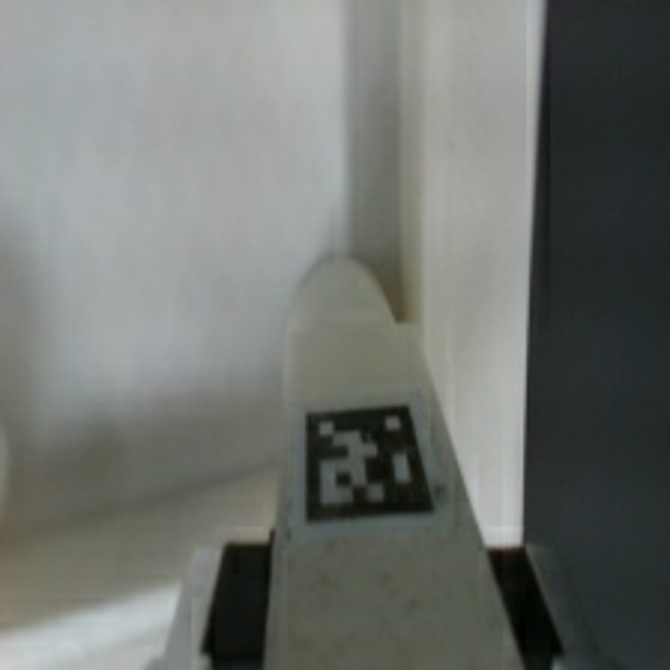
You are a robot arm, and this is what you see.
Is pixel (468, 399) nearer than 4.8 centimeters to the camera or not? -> No
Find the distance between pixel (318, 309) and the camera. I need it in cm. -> About 12.2 centimeters
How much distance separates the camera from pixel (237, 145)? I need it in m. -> About 0.125 meters
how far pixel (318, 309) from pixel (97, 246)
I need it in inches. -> About 2.4 inches
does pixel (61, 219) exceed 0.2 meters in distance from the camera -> No
